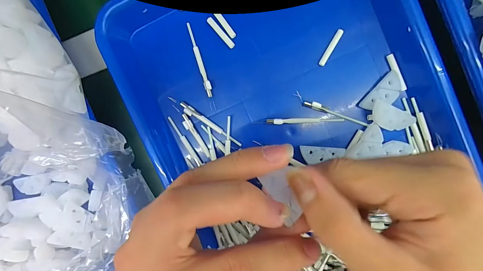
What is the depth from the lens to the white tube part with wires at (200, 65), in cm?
22.3
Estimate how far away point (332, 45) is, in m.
0.211
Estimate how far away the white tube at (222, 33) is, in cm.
21.8
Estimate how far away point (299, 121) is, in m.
0.217
